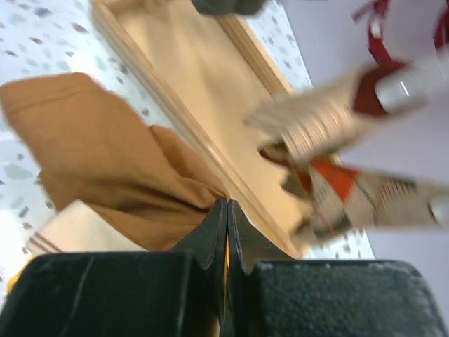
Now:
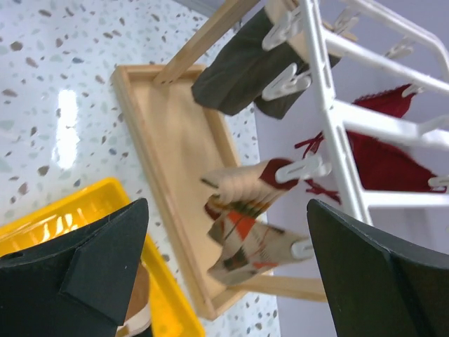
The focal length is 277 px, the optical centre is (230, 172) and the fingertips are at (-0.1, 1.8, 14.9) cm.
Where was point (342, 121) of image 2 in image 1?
out of view
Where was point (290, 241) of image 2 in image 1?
[427, 197]
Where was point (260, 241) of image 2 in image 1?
[371, 199]
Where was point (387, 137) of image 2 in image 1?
out of view
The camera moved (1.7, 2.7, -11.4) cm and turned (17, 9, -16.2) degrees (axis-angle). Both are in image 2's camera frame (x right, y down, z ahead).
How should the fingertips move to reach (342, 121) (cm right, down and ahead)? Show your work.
Same point in image 1: out of view, so can't triangulate
Estimated depth ≈ 27.0 cm
Right of the camera = (x − centre x) × depth ÷ focal length = (342 − 230) × 27.0 ÷ 277 = 10.9 cm
Down from the camera = (y − centre y) × depth ÷ focal length = (121 − 172) × 27.0 ÷ 277 = -5.0 cm
Offset = (right, down, depth) − fingertips = (10.9, -5.0, 27.0) − (-0.1, 1.8, 14.9) = (11.0, -6.8, 12.1) cm
Between the fingers? no
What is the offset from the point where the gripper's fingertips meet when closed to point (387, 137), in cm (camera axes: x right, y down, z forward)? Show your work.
Same point in image 1: out of view, so can't triangulate
Estimated depth ≈ 31.9 cm
Right of the camera ≈ 18.4 cm
Down from the camera ≈ -4.1 cm
Offset = (right, down, depth) − fingertips = (18.4, -4.1, 31.9) − (-0.1, 1.8, 14.9) = (18.5, -5.9, 17.0) cm
Between the fingers? no
